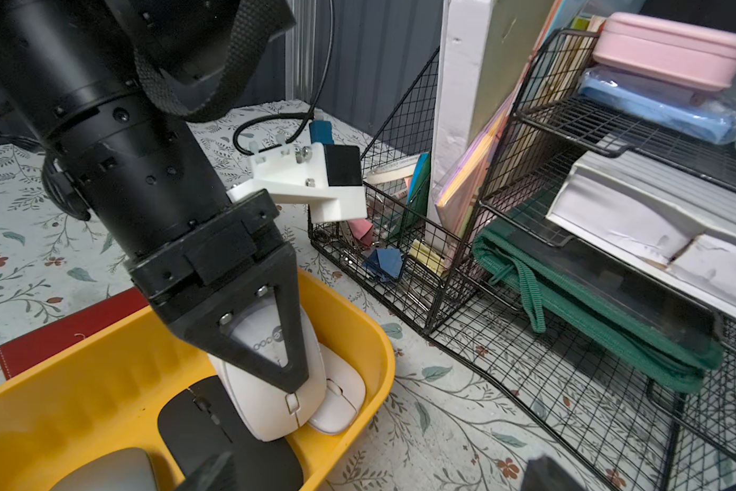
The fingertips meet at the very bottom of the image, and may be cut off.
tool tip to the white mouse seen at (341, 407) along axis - 5 in.
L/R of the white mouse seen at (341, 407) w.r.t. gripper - Left.
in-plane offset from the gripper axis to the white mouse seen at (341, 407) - 1 in left, 4 in down.
